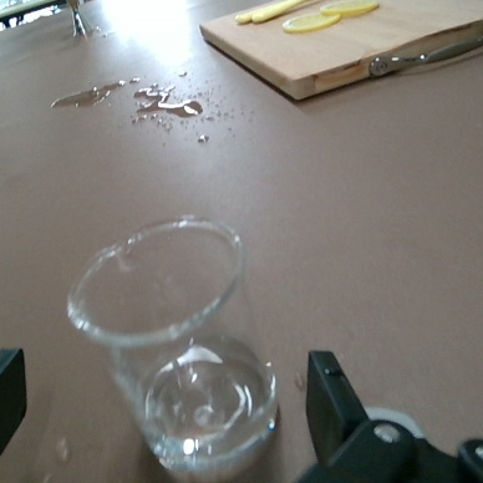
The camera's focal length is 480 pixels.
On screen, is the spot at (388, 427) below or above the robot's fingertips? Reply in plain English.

In the image, the spot at (388, 427) is below the robot's fingertips.

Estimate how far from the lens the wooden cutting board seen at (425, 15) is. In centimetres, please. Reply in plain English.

The wooden cutting board sits about 41.3 cm away.

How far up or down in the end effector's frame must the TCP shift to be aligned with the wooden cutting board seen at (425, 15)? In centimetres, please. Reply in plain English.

It's 17.7 cm up.

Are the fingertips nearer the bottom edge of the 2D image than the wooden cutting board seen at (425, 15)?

Yes.

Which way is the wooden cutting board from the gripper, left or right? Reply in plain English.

Right, that's it.

